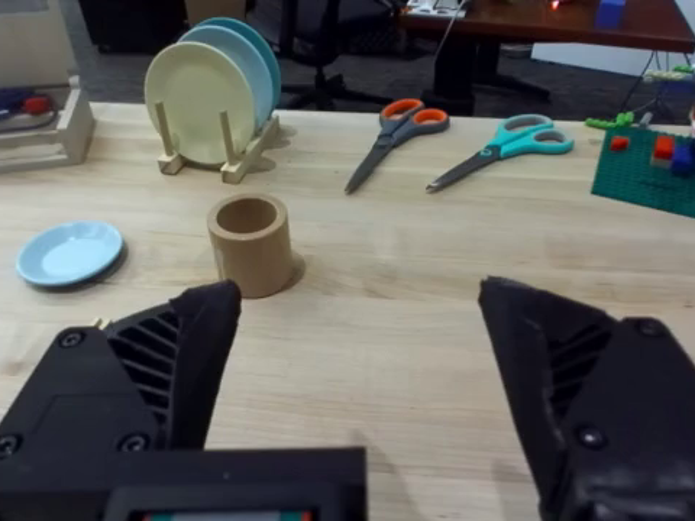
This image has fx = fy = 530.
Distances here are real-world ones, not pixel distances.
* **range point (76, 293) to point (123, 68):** 290.6 cm.
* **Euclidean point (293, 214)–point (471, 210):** 16.4 cm.
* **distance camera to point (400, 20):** 127.0 cm.
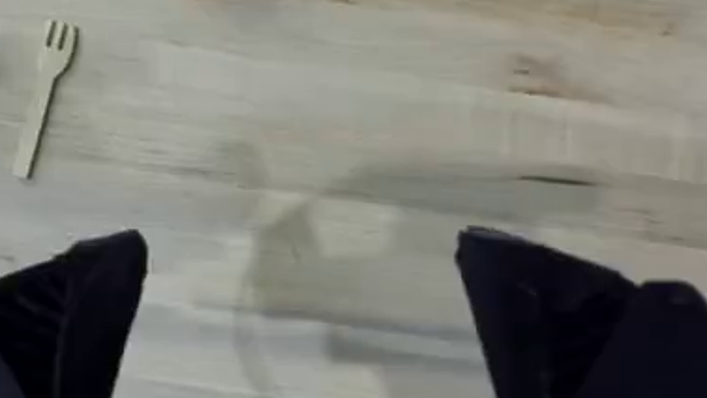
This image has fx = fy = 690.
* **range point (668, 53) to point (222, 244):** 34.3 cm.
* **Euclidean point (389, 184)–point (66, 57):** 24.5 cm.
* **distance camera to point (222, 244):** 47.9 cm.
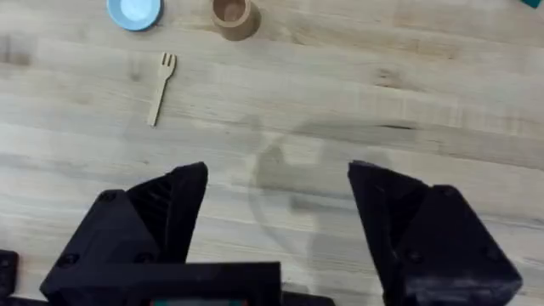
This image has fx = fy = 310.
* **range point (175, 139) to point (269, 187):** 16.3 cm.
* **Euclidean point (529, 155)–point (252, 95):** 43.6 cm.
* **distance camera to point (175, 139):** 47.9 cm.
